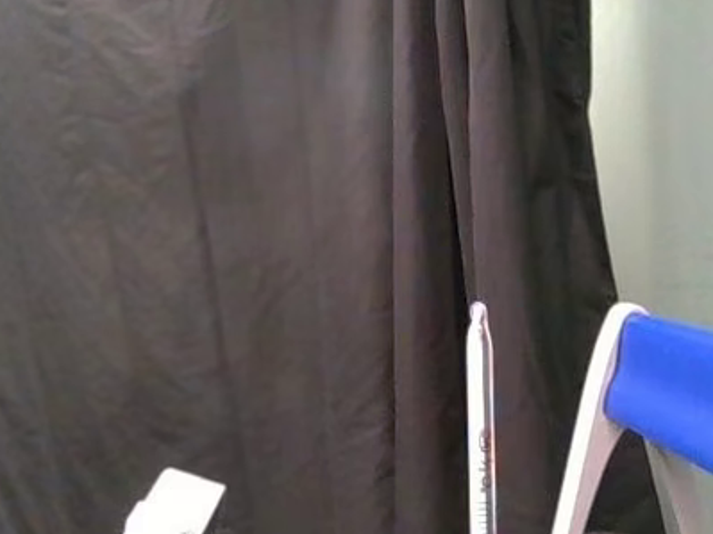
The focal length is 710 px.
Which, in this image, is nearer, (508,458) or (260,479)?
(508,458)

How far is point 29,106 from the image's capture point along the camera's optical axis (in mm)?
1314

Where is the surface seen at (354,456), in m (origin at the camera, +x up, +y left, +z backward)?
(-0.301, 0.003, -1.109)

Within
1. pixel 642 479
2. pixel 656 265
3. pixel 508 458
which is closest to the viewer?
pixel 508 458

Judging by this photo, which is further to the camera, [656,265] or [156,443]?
[156,443]

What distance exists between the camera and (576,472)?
1.485 ft

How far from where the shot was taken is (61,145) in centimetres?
130.1

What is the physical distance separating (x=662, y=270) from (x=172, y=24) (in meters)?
0.905

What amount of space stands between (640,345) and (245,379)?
2.941 ft

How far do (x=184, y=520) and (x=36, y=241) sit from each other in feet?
3.947

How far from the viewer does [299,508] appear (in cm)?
120.5

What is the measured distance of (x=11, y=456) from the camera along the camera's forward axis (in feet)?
4.507

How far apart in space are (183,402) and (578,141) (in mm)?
798

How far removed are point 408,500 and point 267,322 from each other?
389mm

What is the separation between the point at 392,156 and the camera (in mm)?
1066

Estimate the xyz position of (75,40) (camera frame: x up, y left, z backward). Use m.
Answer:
(0.384, 0.472, -1.282)

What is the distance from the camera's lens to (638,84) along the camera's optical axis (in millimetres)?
1136

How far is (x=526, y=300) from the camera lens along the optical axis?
86.1 cm

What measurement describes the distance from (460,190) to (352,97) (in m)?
0.289

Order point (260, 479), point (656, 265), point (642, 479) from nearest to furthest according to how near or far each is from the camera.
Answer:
point (642, 479)
point (656, 265)
point (260, 479)

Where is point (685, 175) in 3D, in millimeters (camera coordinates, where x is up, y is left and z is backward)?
(138, -491, -1016)

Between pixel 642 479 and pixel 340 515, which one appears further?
pixel 340 515

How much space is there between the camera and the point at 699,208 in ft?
3.228
